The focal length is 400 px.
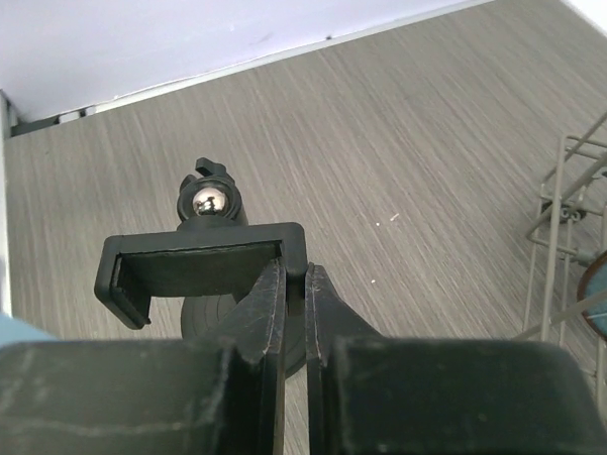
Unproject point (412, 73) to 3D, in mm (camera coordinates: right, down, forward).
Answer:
(126, -178, 454)

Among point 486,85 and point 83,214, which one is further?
point 486,85

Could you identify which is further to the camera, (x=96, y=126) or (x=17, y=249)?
(x=96, y=126)

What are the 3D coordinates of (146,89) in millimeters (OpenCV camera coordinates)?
(-204, -181, 513)

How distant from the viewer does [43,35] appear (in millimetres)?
419

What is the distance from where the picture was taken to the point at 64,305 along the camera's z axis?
325 millimetres

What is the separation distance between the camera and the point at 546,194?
1.220ft

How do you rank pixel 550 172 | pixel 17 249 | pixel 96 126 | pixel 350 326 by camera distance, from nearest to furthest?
pixel 350 326, pixel 17 249, pixel 550 172, pixel 96 126

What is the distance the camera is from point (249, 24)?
0.499m

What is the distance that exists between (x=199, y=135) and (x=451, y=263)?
278 millimetres

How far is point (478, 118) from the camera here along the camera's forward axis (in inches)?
16.51

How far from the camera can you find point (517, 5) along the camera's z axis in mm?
513

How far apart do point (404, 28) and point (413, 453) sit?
54.8 centimetres

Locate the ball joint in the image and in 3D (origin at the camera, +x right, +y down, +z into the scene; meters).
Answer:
(211, 200), at (-0.038, -0.011, 0.162)

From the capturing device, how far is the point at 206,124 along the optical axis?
0.420 metres

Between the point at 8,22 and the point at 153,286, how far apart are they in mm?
416

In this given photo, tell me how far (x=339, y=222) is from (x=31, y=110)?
40.4 centimetres

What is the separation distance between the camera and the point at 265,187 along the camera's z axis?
380 millimetres
